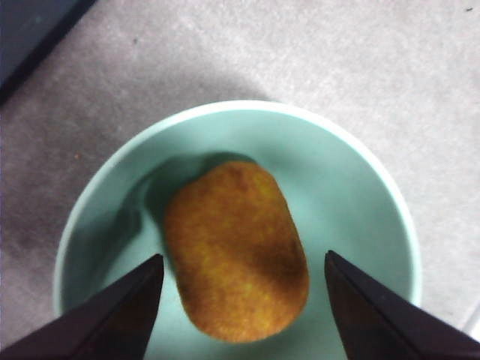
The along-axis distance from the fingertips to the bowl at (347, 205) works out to 1.0 inches.
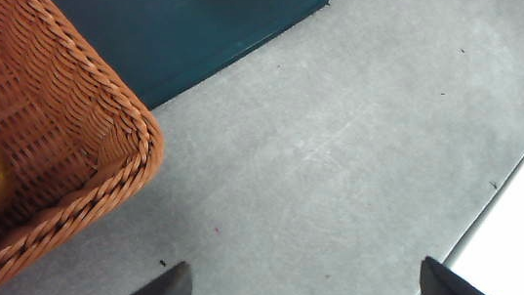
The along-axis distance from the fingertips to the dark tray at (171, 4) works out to 11.8 inches.
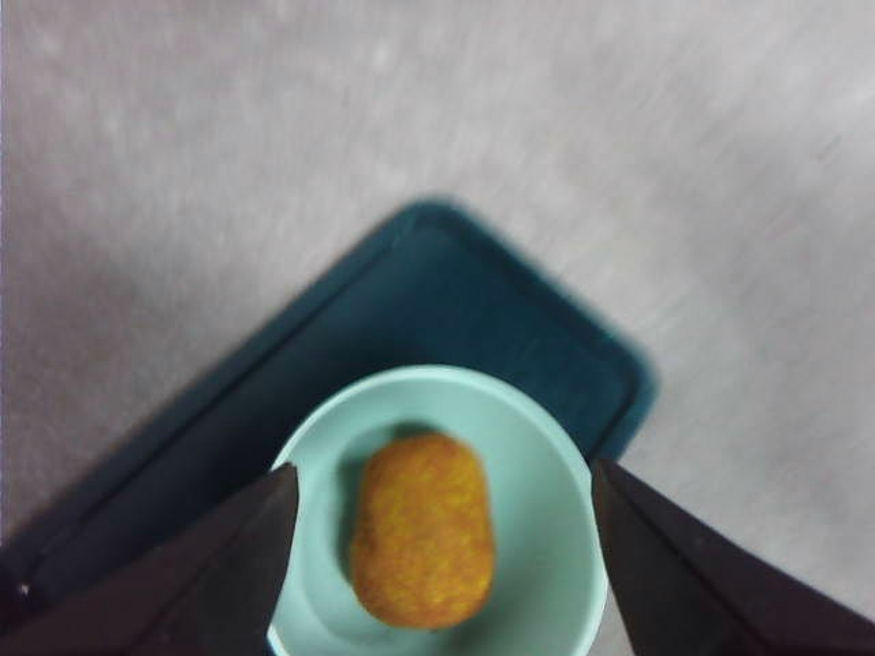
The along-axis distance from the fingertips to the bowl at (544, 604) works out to 2.9 inches.
